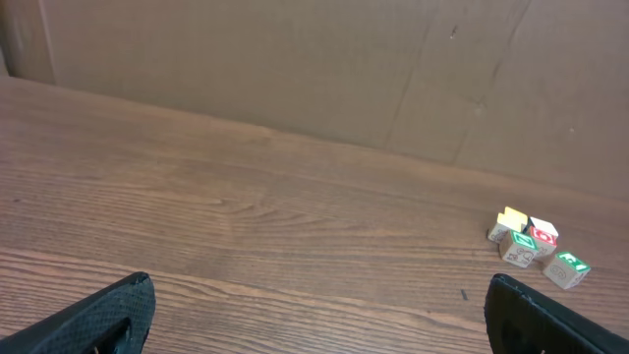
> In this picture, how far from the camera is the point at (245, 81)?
56.8 cm
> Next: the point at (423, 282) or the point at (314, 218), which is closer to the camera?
the point at (423, 282)
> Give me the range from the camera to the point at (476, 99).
57.5 cm
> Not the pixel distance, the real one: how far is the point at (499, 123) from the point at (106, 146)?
65.9 cm
